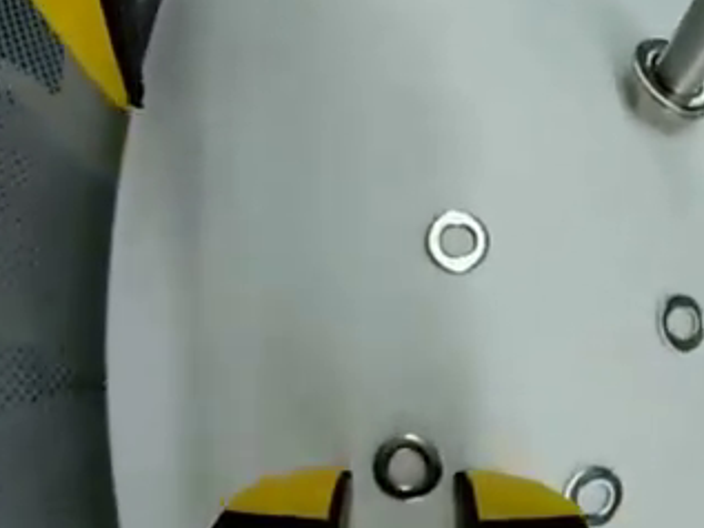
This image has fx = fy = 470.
- pixel <454, 171> z-depth: 15 cm
- nearest pick (pixel <434, 484>, pixel <425, 234>): Pixel <434, 484>
- estimated depth of pixel <309, 318>: 14 cm
- pixel <229, 85> z-depth: 17 cm
- Euclidean distance pixel <434, 484> to pixel <425, 234>: 7 cm
- pixel <518, 460> distance from lens: 12 cm
- pixel <474, 407> camera depth: 13 cm
